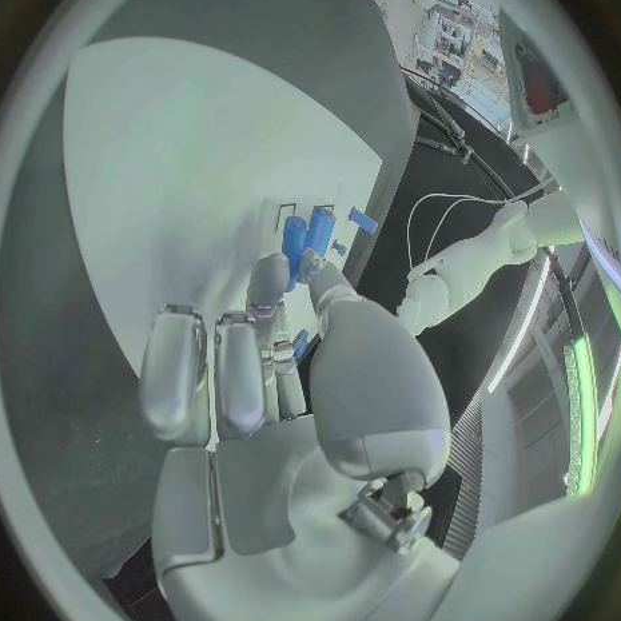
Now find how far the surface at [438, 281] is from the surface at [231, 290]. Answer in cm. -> 37 centimeters
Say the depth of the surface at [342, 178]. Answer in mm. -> 194 millimeters
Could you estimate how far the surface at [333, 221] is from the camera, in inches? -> 6 inches
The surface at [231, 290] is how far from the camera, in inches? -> 5 inches
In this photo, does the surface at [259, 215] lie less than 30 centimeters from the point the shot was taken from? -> Yes
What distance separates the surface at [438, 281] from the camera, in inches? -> 12 inches
